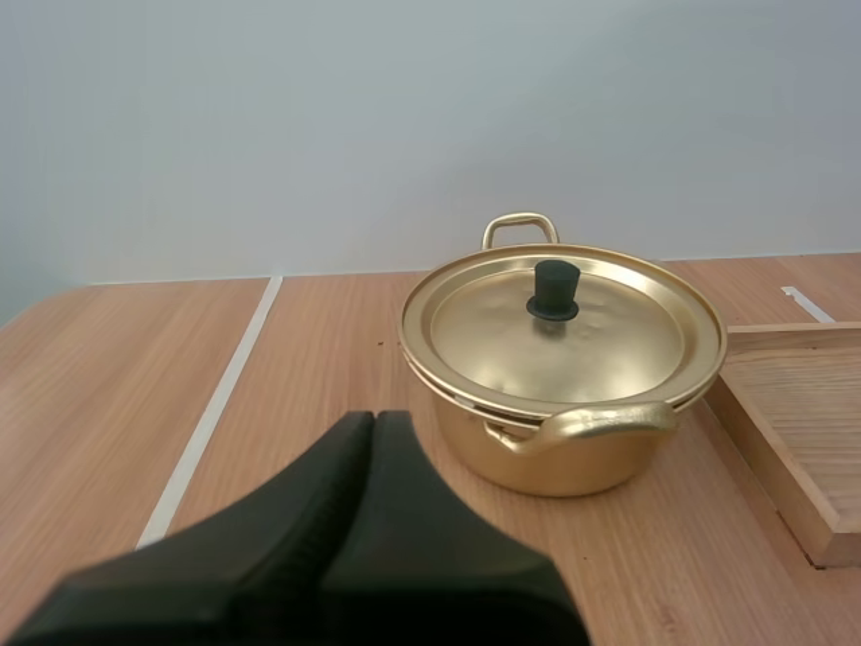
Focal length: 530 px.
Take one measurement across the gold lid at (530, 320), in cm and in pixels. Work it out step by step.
True span ≈ 16.9 cm
Endpoints: (427, 276), (701, 393)
Span in the image = √((701 − 427)² + (393 − 276)²) = 298 px
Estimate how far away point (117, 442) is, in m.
0.315
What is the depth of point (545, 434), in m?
0.214
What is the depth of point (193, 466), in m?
0.296
